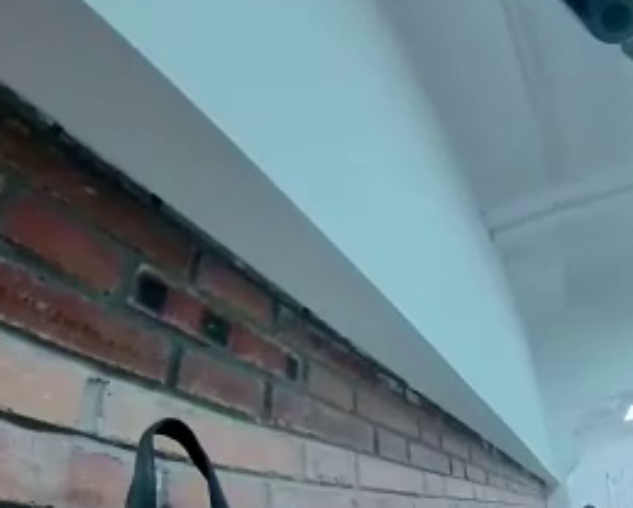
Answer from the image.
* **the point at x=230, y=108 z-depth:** 32 centimeters
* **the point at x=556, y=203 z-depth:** 187 centimeters
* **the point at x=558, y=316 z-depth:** 267 centimeters
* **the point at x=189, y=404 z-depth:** 33 centimeters
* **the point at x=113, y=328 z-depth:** 31 centimeters
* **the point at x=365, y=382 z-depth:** 58 centimeters
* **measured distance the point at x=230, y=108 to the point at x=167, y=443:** 27 centimeters
